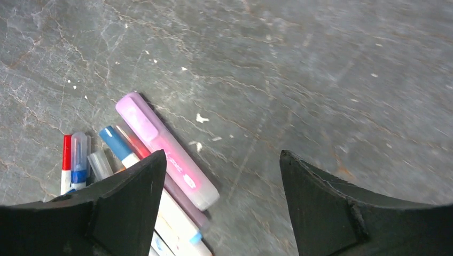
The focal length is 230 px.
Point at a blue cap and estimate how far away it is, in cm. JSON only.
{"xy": [120, 149], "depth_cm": 19.1}
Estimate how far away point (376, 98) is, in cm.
19.9
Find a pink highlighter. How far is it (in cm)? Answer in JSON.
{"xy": [147, 125], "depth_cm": 19.1}
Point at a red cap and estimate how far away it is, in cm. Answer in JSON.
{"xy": [67, 141], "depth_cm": 20.1}
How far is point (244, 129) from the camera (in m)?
0.20
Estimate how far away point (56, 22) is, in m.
0.20
